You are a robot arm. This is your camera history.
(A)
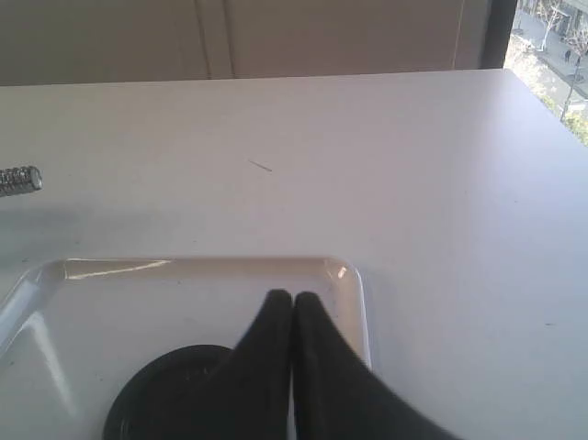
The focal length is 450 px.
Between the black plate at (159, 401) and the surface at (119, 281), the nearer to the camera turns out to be the black plate at (159, 401).
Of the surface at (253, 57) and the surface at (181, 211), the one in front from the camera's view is the surface at (181, 211).
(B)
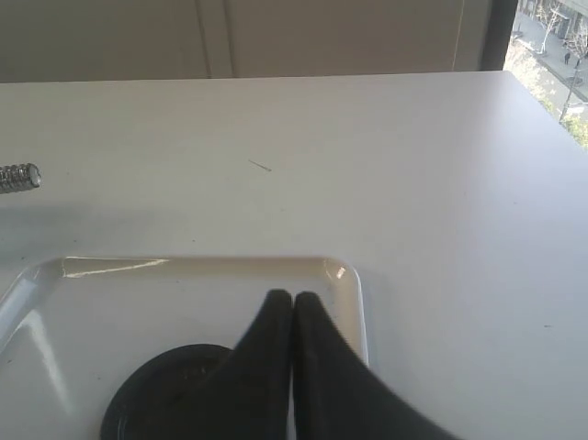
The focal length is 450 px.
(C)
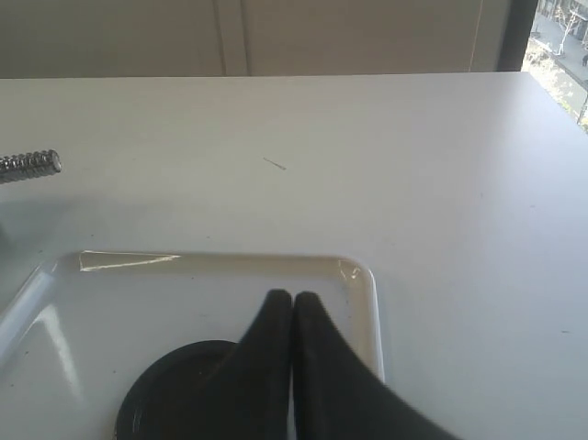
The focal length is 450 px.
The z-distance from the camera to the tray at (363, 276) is 33.9 cm.
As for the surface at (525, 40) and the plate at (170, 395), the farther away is the surface at (525, 40).
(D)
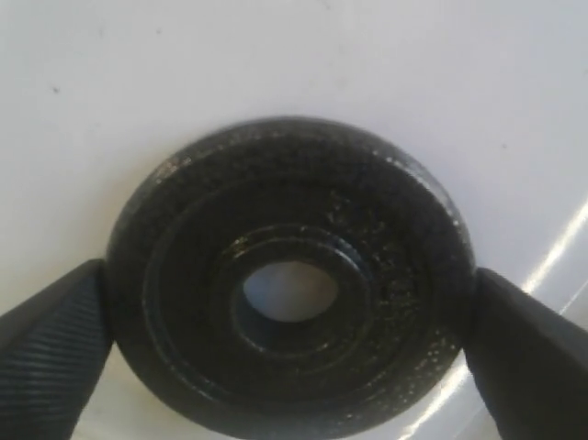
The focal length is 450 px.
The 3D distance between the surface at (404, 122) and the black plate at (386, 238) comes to 2.9 cm.
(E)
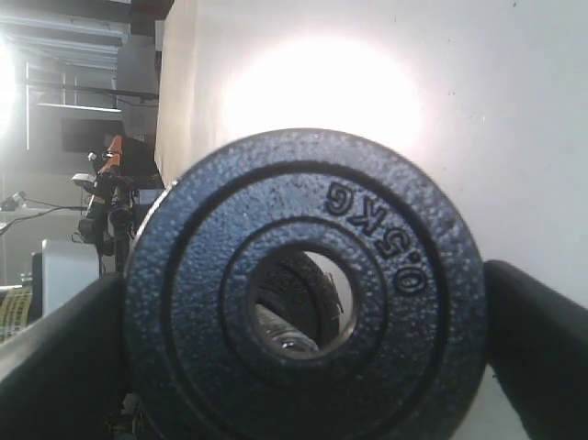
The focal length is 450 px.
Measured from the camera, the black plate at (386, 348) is 9.4 cm away.
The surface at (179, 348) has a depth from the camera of 9.3 cm.
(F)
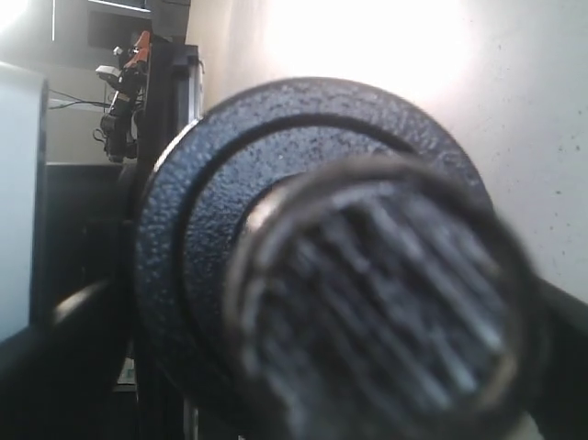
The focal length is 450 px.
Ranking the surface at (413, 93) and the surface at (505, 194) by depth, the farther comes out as the surface at (413, 93).
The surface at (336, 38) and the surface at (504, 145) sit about 21.8 cm from each other.
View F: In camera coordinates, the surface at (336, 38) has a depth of 36.6 cm.
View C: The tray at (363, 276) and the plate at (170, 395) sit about 15.5 cm from each other.
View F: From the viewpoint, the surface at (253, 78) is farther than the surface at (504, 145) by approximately 44.8 cm.
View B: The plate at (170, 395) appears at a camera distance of 26.4 cm.
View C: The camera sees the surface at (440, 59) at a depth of 77.8 cm.
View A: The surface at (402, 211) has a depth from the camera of 40.1 cm.
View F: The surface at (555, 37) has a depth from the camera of 16.8 cm.
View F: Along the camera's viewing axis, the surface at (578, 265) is 14.6 cm out.
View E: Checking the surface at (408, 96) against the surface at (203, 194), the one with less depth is the surface at (203, 194).
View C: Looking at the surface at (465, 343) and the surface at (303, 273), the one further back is the surface at (303, 273).
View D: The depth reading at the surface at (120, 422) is 13.0 cm.
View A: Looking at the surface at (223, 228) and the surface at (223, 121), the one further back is the surface at (223, 121).
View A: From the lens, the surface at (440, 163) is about 46.2 cm away.
